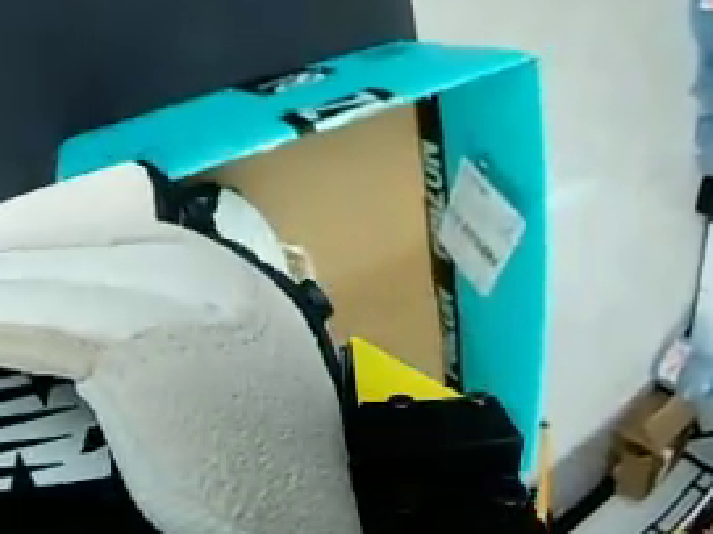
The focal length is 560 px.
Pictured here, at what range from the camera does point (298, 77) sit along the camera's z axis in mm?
363

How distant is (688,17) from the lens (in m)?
1.864

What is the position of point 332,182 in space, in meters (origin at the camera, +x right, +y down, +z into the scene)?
(-0.019, -0.068, 0.449)

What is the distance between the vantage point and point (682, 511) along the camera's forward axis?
259.4 centimetres

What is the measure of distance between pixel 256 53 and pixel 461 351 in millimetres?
342

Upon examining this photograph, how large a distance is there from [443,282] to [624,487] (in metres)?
2.969

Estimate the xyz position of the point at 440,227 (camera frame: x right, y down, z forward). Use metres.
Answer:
(0.074, -0.034, 0.491)

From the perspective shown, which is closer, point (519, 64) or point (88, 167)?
point (88, 167)

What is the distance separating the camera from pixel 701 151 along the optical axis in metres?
2.158

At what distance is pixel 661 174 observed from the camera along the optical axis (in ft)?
6.836

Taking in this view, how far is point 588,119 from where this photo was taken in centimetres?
172.1

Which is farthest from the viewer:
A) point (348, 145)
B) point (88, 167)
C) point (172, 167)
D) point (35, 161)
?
point (348, 145)

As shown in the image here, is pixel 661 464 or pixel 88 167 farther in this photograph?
pixel 661 464

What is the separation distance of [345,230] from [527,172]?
0.556 ft

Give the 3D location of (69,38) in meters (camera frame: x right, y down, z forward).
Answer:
(-0.194, -0.147, 0.316)

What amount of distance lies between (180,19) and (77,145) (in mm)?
115

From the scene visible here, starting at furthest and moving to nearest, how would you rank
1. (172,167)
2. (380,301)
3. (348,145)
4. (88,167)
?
(380,301) → (348,145) → (88,167) → (172,167)

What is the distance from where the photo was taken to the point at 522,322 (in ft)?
1.441

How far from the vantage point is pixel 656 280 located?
236.1cm

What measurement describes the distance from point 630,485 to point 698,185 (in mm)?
1668

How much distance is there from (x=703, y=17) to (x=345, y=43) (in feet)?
7.253

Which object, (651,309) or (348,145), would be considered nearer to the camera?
(348,145)

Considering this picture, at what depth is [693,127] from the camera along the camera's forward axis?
6.954 feet
